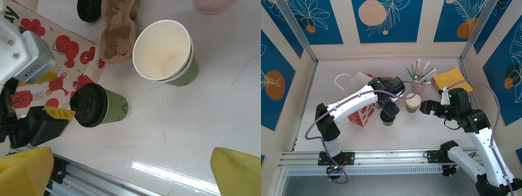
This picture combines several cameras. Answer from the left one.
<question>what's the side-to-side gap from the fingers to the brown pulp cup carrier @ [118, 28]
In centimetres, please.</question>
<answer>Estimate: 3.2 cm to the left.</answer>
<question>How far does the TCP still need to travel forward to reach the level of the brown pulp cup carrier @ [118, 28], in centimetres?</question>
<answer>That'd be 36.1 cm.</answer>
